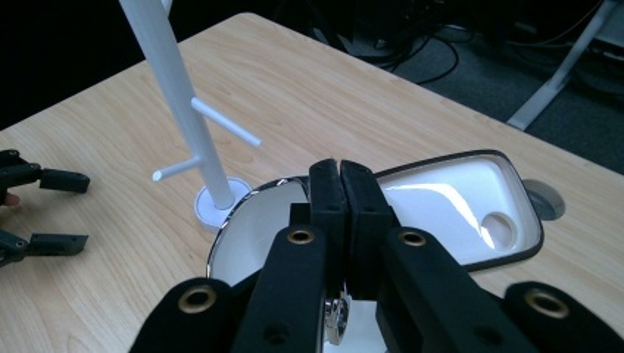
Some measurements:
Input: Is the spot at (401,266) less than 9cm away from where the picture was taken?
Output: Yes.
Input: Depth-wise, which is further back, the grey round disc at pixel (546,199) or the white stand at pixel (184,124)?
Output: The grey round disc.
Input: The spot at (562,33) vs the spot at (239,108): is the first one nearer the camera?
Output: No.
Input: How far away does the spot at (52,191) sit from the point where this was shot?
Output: About 34.7cm.
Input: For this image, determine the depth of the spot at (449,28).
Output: About 176.7cm.
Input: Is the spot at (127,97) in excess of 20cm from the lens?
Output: Yes.
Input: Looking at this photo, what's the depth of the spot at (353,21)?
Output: About 153.5cm.
